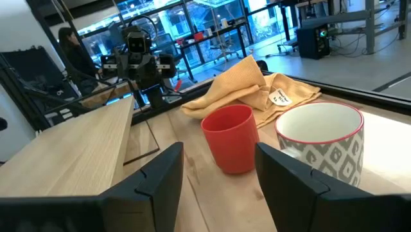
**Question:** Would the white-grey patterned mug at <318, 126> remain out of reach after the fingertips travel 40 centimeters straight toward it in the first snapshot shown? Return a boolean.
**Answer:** false

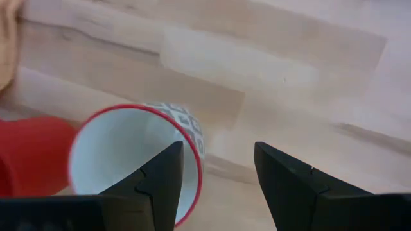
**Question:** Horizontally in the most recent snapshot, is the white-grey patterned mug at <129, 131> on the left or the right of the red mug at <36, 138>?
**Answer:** right

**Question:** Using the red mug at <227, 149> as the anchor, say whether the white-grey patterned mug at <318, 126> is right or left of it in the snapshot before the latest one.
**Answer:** right

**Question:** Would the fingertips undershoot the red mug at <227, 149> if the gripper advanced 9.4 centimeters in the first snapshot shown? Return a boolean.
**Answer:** true

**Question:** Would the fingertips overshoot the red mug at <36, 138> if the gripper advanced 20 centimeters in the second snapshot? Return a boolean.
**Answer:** true

